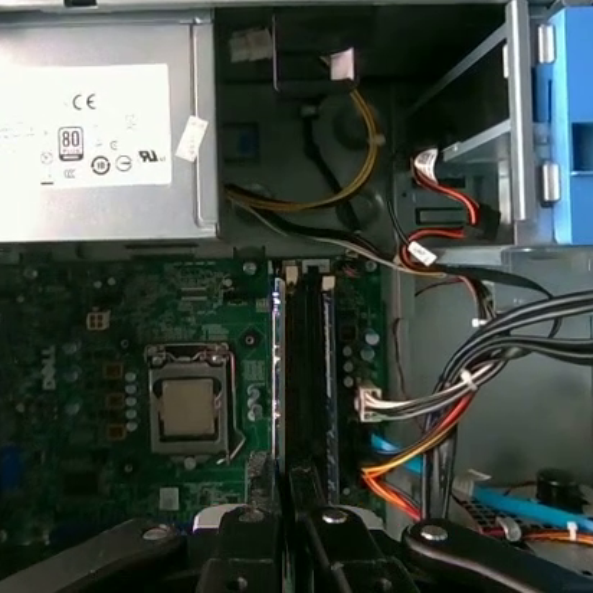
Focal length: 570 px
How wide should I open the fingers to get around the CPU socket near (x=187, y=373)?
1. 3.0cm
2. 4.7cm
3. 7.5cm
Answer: 2
